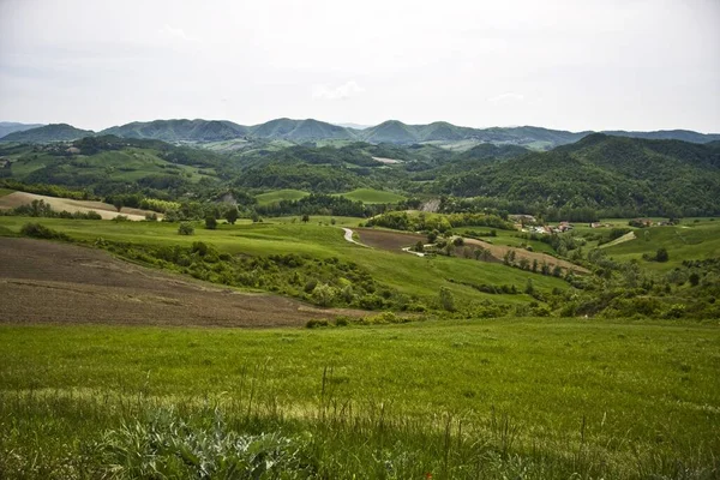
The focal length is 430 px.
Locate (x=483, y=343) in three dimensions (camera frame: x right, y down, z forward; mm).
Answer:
(7688, 6488, 27172)

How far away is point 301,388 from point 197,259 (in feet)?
215

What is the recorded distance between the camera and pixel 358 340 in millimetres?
28297

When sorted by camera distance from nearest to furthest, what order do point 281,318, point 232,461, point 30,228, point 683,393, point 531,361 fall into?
point 232,461, point 683,393, point 531,361, point 281,318, point 30,228

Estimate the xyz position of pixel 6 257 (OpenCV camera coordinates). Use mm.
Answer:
(-43821, 2158, 53906)

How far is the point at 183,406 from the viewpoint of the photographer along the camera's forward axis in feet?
27.7

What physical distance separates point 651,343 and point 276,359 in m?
22.8

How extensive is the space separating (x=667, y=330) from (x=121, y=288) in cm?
5330

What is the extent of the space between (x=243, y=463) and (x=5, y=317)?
38477 millimetres

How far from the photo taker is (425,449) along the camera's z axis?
23.0 ft

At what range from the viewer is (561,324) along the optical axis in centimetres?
3834

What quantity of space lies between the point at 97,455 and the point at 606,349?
26.8 meters

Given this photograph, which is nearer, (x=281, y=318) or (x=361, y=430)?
(x=361, y=430)

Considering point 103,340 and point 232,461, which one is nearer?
point 232,461

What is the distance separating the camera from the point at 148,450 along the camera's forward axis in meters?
5.27

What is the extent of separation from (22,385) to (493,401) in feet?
51.2

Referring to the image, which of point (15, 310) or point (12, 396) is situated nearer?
point (12, 396)

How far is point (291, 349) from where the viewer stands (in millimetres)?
24156

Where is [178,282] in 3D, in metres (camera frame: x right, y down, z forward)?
(-24.07, 5.64, 57.56)

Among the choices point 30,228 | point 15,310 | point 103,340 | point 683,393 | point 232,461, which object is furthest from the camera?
point 30,228

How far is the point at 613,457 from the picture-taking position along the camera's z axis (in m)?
7.79

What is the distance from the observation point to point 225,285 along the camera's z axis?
64.9 metres

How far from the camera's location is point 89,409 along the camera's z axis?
8.18 m
